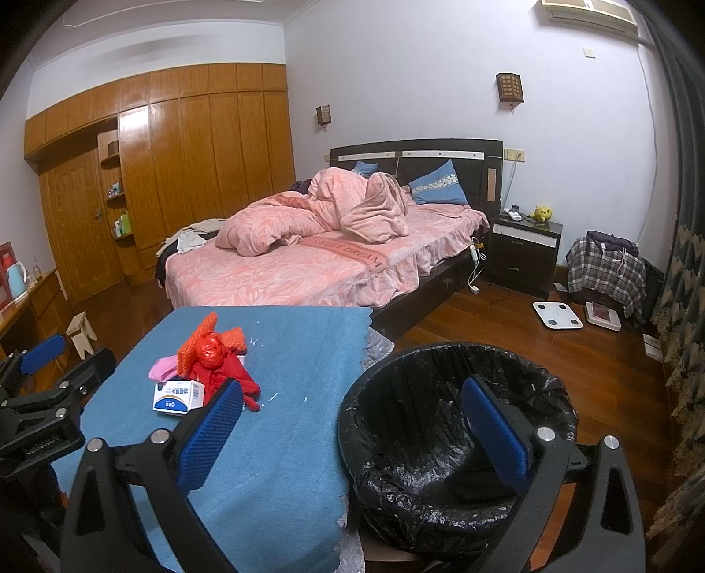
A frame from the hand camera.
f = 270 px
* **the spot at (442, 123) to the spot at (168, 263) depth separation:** 45 centimeters.
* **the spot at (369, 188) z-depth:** 120 centimeters.
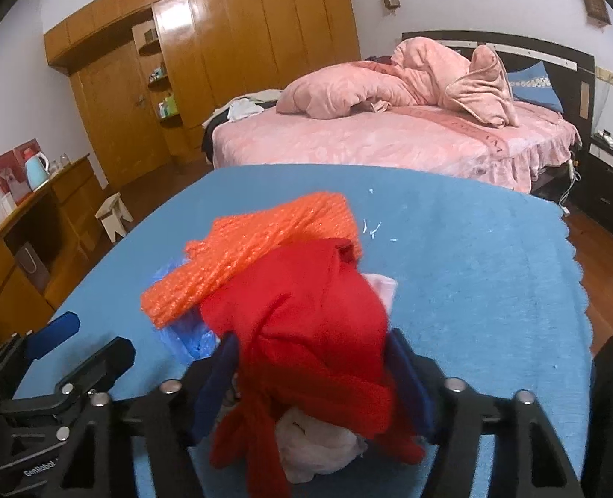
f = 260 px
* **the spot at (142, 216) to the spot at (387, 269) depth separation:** 163 centimeters.
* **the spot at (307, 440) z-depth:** 9 centimeters.
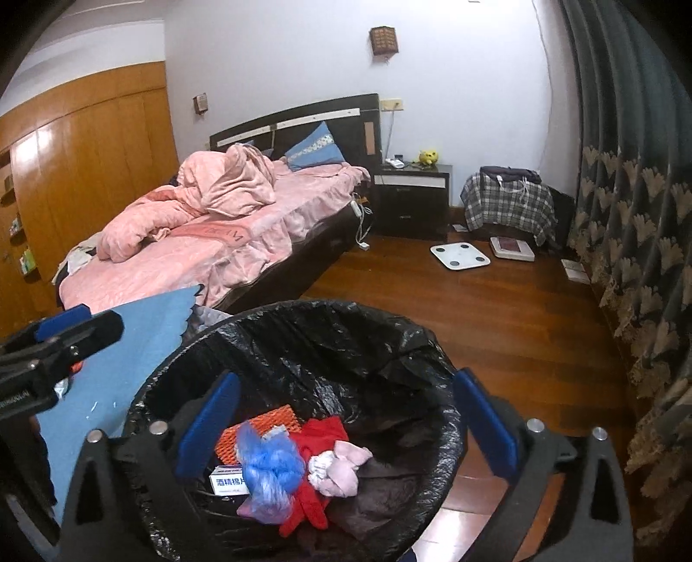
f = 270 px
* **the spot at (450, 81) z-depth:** 128 centimeters.
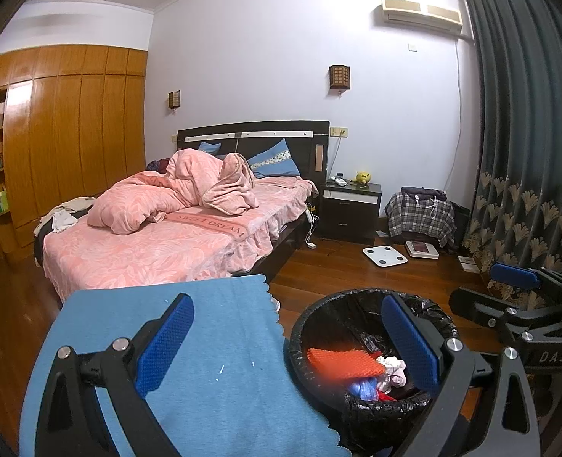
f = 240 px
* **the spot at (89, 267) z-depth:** 67 centimeters.
